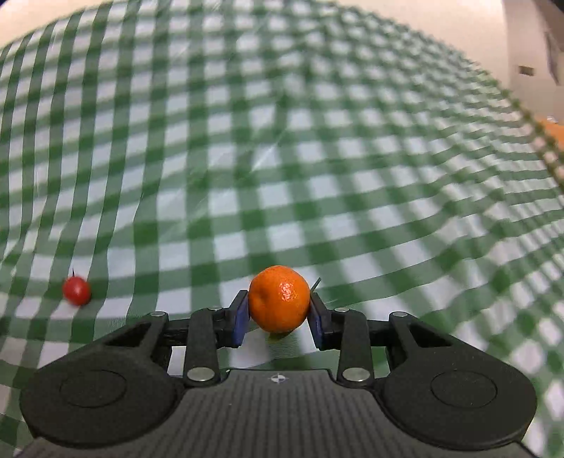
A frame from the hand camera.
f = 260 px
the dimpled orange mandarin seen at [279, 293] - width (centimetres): 3
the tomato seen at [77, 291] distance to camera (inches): 8
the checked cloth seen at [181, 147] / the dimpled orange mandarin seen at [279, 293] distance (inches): 10
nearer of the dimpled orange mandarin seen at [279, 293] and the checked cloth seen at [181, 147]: dimpled orange mandarin
